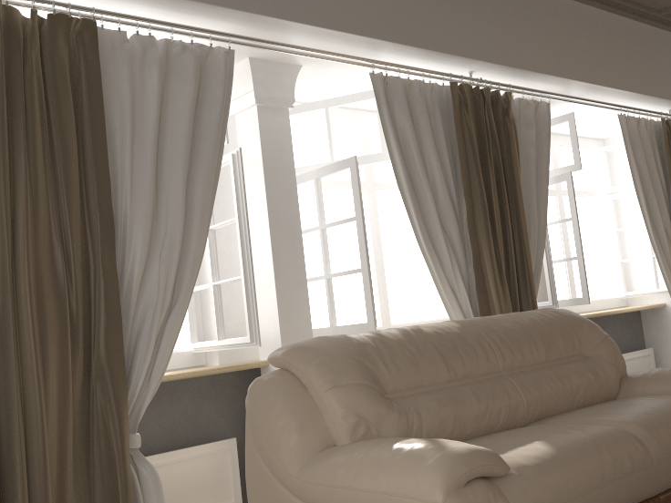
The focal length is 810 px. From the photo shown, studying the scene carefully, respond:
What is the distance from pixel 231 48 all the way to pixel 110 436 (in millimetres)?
1899

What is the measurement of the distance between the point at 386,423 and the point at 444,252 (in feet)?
5.63

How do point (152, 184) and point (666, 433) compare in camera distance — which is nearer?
point (666, 433)

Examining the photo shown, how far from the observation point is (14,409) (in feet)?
8.98

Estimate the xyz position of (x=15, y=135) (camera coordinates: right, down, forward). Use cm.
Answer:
(-112, -41, 288)

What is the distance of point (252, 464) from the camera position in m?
2.86

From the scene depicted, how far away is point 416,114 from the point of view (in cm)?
435

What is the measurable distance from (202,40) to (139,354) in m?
1.50

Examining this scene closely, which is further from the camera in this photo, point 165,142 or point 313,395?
point 165,142

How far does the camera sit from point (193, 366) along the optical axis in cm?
422

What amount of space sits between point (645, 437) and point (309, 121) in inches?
115

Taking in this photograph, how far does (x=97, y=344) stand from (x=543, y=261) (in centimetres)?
315

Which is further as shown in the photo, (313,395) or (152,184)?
(152,184)

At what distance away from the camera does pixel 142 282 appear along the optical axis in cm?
323

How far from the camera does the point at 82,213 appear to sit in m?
3.07

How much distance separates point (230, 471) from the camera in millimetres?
4002

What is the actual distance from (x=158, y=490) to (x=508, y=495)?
4.62 feet

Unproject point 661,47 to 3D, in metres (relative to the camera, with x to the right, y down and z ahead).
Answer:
(2.43, -1.52, 5.89)

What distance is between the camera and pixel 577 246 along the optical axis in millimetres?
5443

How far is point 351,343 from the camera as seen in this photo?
9.70 ft

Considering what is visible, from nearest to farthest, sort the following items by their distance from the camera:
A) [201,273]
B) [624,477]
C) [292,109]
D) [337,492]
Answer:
[337,492] < [624,477] < [201,273] < [292,109]

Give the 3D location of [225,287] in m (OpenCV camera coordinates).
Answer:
(-0.57, 0.19, 4.26)

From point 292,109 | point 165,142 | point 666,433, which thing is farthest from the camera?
point 292,109
